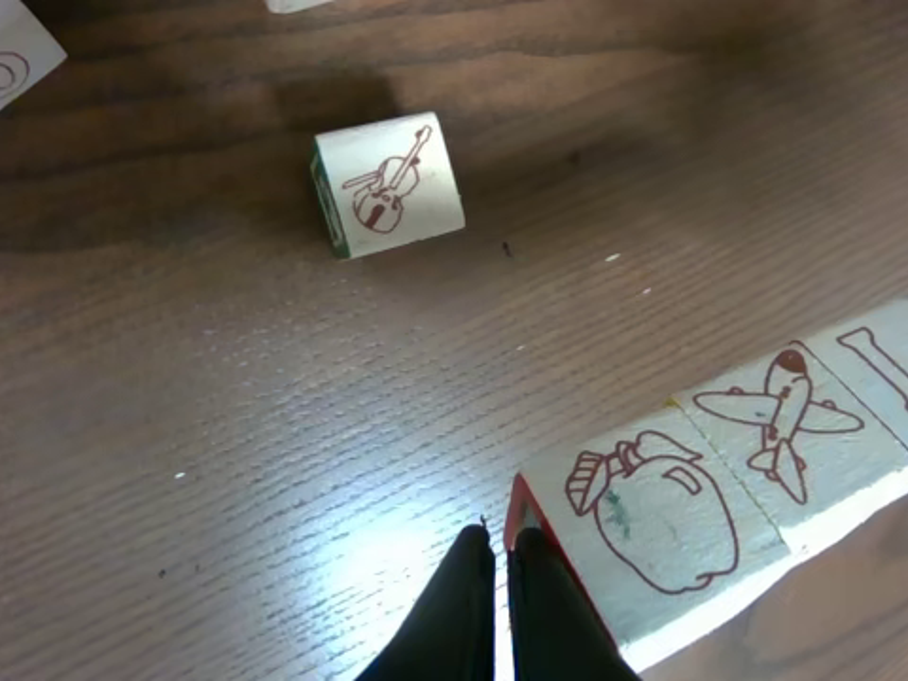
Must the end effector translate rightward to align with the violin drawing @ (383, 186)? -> nope
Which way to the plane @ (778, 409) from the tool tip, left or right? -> right
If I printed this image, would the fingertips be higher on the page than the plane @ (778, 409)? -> nope
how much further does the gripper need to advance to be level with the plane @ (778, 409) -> 0.016m
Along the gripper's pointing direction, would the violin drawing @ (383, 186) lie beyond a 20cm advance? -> nope
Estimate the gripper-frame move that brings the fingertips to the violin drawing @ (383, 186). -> 0.028m to the left; 0.041m up; 0.078m forward
